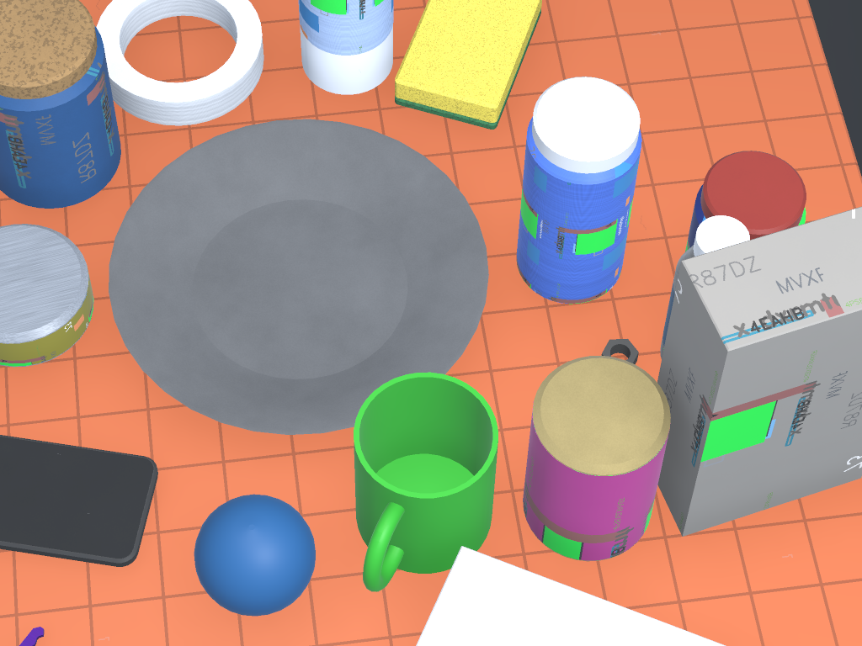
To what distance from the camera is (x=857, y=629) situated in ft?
4.023

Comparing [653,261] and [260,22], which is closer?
[653,261]

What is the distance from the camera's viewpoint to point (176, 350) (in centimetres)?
130.3

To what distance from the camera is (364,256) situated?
135.1cm

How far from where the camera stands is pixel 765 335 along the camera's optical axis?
1089mm

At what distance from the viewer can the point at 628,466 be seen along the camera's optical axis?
115.7cm

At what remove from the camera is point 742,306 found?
3.603 ft

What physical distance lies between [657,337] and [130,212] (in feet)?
1.084

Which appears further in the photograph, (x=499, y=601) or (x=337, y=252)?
(x=337, y=252)

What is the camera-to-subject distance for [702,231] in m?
1.221

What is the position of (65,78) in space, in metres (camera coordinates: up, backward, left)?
(0.142, -1.275, 0.212)

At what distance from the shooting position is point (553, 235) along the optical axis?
1.277 meters

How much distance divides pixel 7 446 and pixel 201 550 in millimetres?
154

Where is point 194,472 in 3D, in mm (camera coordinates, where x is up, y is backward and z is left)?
(-87, -1273, 137)

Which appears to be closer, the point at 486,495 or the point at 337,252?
the point at 486,495

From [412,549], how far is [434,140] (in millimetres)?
308

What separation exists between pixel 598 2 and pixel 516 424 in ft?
1.085
